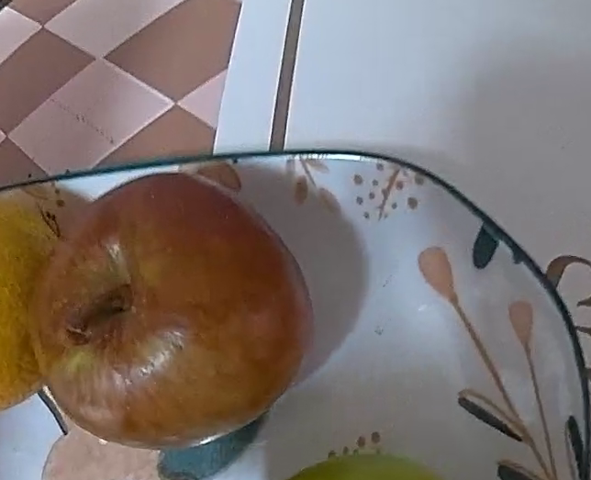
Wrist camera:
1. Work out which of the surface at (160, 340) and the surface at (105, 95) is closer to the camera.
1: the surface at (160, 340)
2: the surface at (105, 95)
1
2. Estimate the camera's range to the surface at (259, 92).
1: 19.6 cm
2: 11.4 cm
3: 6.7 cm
1
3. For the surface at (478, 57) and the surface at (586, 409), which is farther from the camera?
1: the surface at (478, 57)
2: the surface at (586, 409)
1
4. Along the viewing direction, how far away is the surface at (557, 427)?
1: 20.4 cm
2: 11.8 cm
2
